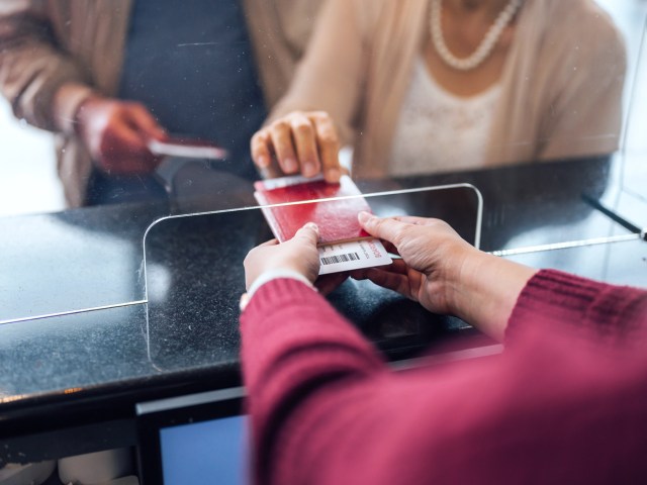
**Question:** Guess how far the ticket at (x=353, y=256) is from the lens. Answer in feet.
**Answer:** I'd say 4.4 feet.

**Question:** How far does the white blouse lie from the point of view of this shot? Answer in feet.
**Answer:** Estimated at 4.6 feet.

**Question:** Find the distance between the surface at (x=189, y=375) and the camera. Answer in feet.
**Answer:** It's about 4.1 feet away.

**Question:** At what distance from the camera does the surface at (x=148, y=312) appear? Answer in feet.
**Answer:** About 4.5 feet from the camera.

